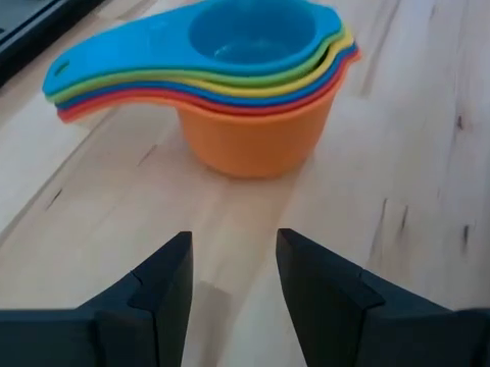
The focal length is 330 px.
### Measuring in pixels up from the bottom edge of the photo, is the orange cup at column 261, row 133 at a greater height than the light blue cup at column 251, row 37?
no

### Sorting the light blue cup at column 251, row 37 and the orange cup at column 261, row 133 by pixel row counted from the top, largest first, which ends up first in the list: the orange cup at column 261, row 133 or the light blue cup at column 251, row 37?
the orange cup

